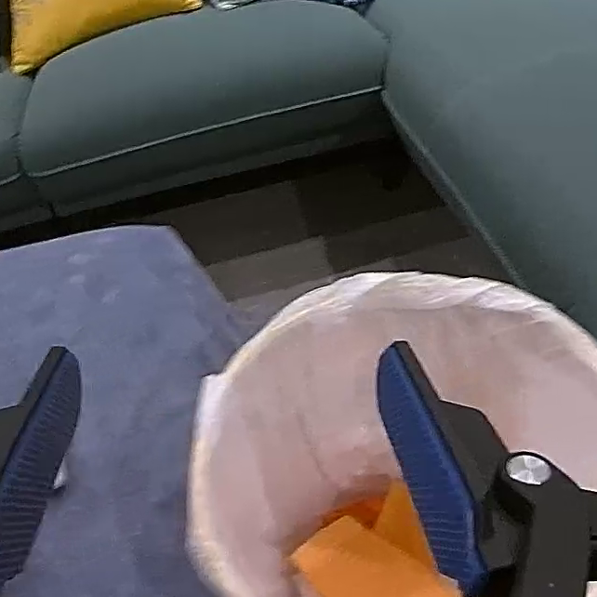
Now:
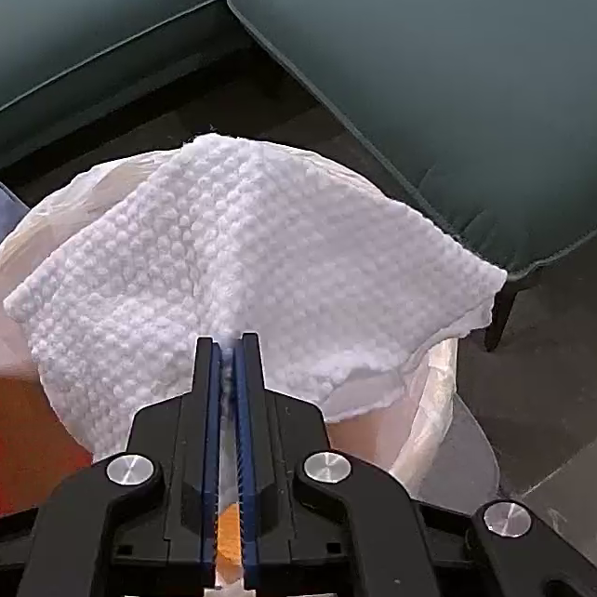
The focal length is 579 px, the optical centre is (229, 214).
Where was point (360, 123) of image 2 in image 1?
[507, 249]
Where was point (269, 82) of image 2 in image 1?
[390, 174]
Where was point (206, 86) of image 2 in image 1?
[329, 164]
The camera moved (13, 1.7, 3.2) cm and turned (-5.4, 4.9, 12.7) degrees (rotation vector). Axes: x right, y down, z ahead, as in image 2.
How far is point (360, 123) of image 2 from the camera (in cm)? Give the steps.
Same point in image 1: (507, 249)
Lens distortion: too large to triangulate
Depth by eye ≈ 64.9 cm
